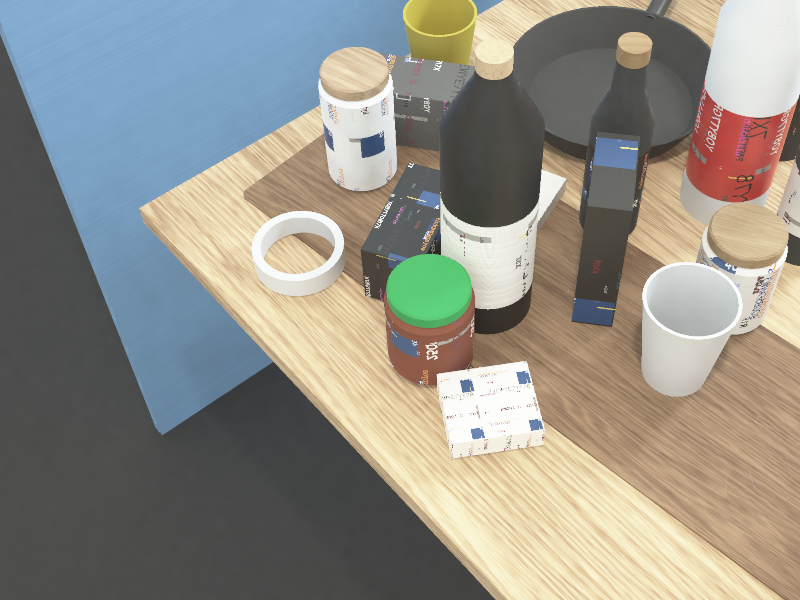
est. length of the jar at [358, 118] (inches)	6
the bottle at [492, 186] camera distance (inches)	37
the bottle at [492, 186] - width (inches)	3
